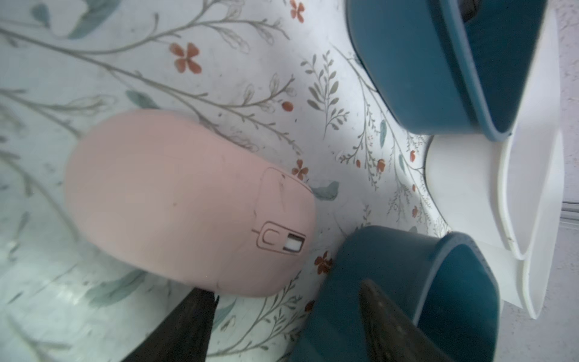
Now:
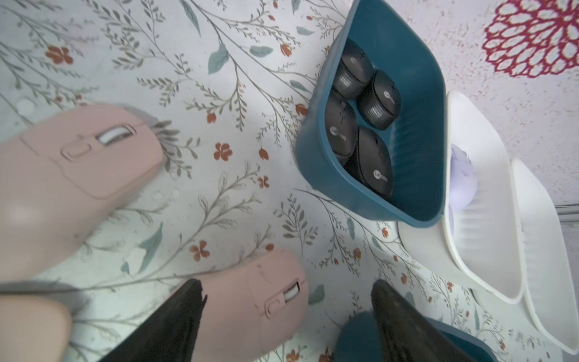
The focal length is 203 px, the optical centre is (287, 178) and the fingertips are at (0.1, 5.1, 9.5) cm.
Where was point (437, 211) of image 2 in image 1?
[509, 126]
